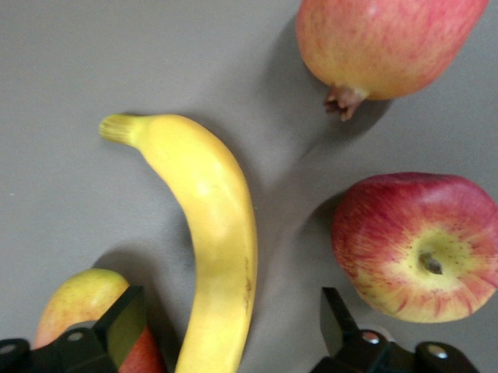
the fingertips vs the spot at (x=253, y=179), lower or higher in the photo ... lower
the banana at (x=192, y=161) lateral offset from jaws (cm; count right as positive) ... -2.0
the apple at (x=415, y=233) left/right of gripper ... right
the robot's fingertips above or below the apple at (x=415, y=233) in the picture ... below
